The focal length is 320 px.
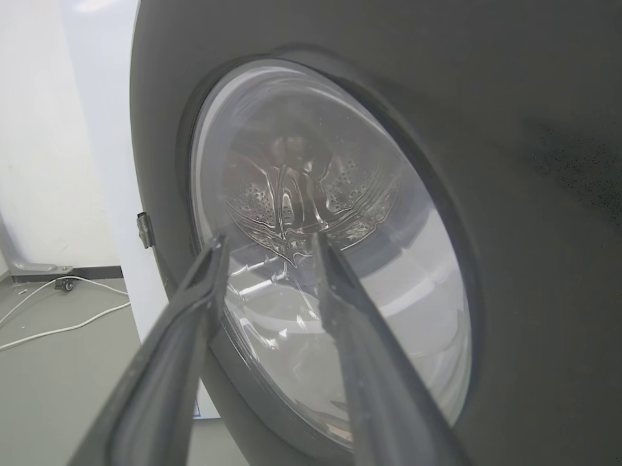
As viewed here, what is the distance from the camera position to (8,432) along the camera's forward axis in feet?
1.902

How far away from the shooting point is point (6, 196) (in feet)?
2.996

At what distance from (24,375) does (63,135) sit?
675 millimetres

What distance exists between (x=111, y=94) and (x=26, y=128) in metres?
0.793

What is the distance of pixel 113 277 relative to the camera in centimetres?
109.2

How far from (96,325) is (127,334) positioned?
12.0 centimetres

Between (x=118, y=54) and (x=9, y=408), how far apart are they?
2.667 feet

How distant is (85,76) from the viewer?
34.2 centimetres

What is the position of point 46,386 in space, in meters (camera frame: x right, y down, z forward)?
(-0.632, 0.372, 0.686)

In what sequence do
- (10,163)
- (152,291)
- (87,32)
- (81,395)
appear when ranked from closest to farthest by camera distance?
(87,32)
(152,291)
(81,395)
(10,163)

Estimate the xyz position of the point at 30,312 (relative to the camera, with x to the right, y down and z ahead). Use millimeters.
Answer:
(-906, 260, 920)

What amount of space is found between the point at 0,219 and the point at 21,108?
0.399 metres

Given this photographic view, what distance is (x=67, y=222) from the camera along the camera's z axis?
97.9cm

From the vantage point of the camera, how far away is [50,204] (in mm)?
945

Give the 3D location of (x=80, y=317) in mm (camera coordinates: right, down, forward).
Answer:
(-713, 265, 910)

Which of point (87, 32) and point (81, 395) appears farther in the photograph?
point (81, 395)

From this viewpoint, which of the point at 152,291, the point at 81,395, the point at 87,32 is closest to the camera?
the point at 87,32

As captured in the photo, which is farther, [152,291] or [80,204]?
[80,204]

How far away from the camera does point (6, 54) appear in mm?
746

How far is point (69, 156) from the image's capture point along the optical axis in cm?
89.0

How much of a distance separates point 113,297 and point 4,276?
0.416 m

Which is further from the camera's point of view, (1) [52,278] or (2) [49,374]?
(1) [52,278]

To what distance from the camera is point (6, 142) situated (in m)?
0.844
